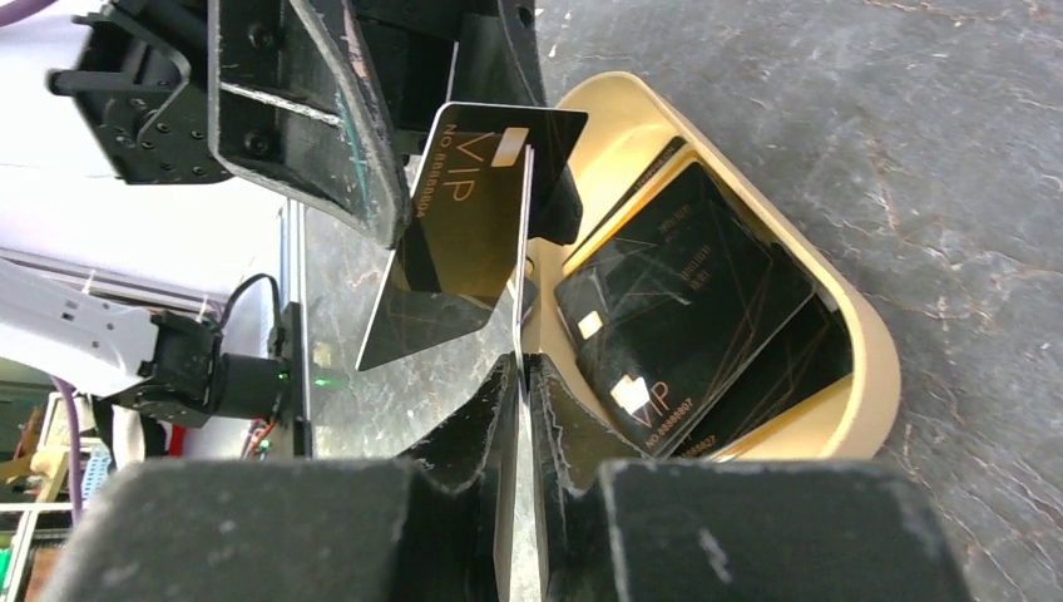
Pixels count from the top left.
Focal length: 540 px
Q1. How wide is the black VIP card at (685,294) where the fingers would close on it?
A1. 8.4 cm

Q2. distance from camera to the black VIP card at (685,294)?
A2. 19.9 cm

